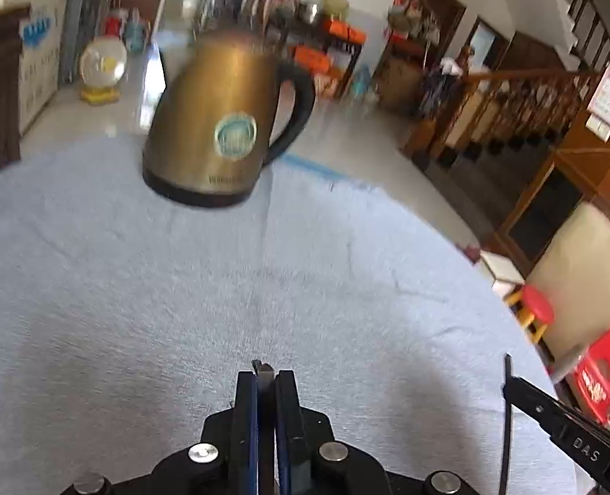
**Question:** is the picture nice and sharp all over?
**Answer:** no, it's rather soft and blurry, especially in the background.

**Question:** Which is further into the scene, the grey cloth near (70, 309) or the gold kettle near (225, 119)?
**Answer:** gold kettle

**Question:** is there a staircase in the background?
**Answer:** yes, there's one with a wooden railing at the upper right.

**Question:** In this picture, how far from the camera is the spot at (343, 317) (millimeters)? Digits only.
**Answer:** 381

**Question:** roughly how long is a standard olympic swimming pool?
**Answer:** 50 metres

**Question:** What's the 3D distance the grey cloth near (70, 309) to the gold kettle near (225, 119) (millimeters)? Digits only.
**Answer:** 258

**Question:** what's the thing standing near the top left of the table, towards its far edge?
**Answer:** it's a gold-coloured electric kettle with a black handle and base.

